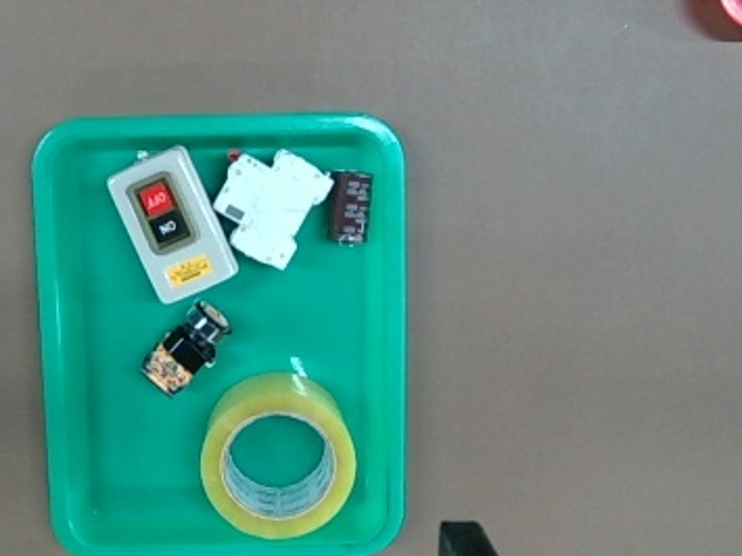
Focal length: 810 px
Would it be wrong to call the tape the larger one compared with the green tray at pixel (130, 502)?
Yes.
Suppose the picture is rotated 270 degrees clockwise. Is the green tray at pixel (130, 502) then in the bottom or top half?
Bottom.
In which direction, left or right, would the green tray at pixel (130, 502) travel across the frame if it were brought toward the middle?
Right.
